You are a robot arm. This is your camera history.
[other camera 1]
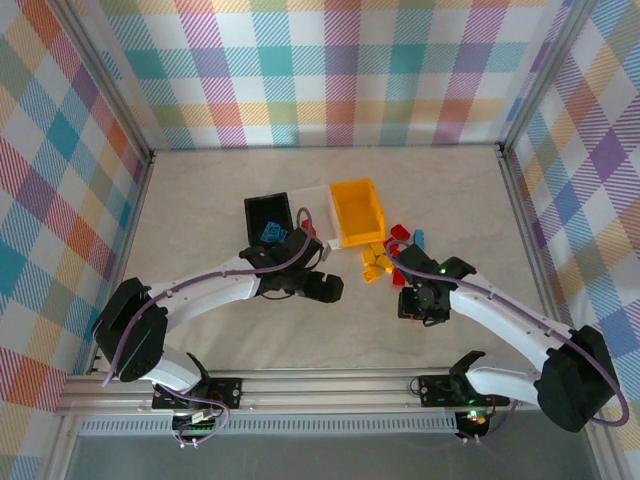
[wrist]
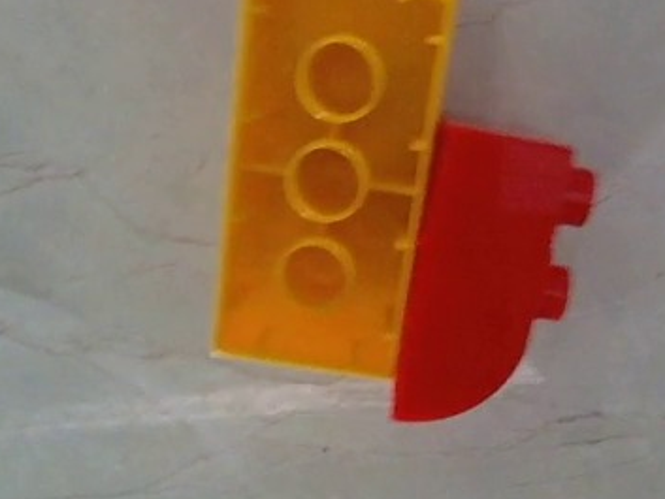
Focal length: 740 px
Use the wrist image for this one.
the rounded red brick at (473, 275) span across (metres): 0.025
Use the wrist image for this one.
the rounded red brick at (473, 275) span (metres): 0.043
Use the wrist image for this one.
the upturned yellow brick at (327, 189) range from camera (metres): 0.119
